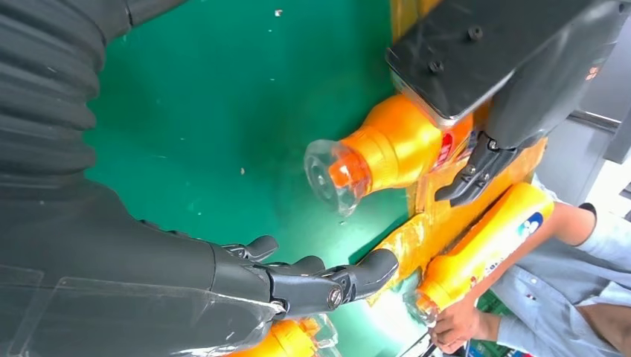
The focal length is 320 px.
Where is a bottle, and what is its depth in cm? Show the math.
Position in the image: (485, 249)
Opposite edges: (411, 313), (541, 191)
Size in pixels = √((541 − 411)² + (313 − 191)²) = 178 px
True size ≈ 27.6 cm
Depth = focal length × true size ÷ size in pixels = 320 × 27.6 ÷ 178 = 49.6 cm
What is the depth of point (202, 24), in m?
0.184
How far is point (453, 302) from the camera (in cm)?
47.6
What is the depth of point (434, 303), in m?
0.476
